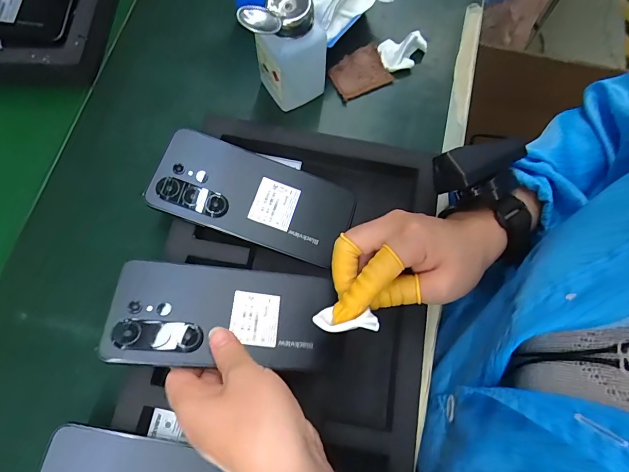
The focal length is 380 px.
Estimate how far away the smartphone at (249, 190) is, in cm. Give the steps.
Edges: (161, 157), (347, 228)
Actual span parallel to the image plane ≈ 17.2 cm
Span in pixels = √((347 - 161)² + (228 - 157)²) = 199 px
Distance from the camera = focal length · actual span / span in pixels = 380 · 17.2 / 199 = 32.8 cm
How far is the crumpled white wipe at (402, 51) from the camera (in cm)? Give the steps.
Edges: (380, 58), (427, 43)
Actual span parallel to the image plane ≈ 5.2 cm
Span in pixels = √((427 - 380)² + (58 - 43)²) = 49 px
Distance from the camera = focal length · actual span / span in pixels = 380 · 5.2 / 49 = 40.3 cm
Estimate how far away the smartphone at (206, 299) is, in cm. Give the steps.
Edges: (105, 321), (342, 338)
Actual span parallel to the image plane ≈ 18.0 cm
Span in pixels = √((342 - 105)² + (338 - 321)²) = 238 px
Distance from the camera = focal length · actual span / span in pixels = 380 · 18.0 / 238 = 28.7 cm
